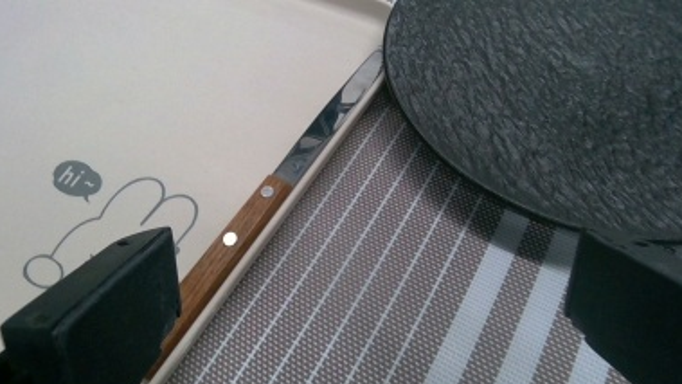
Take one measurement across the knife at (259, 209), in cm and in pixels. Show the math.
True span ≈ 1.4 cm
Endpoints: (247, 200), (270, 218)
Apparent span = √((270 - 247)² + (218 - 200)²) = 29 px
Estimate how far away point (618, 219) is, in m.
0.154
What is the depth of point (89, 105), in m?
0.227
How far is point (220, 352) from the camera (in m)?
0.159
